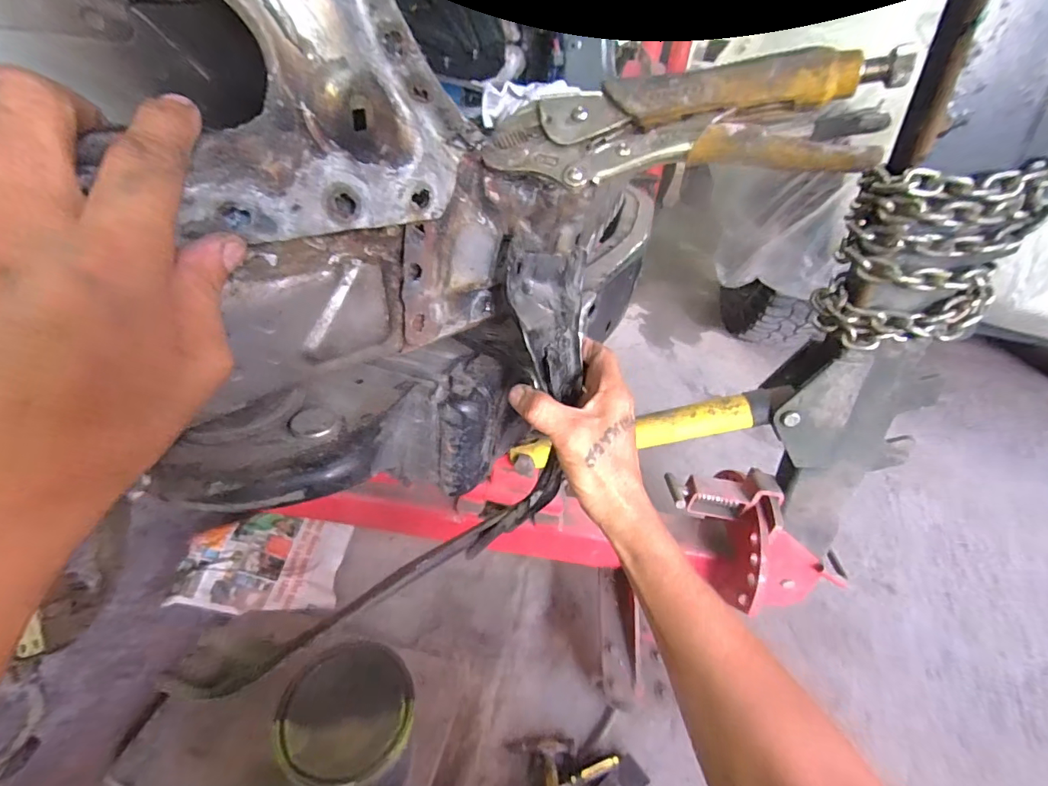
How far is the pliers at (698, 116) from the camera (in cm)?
25.9
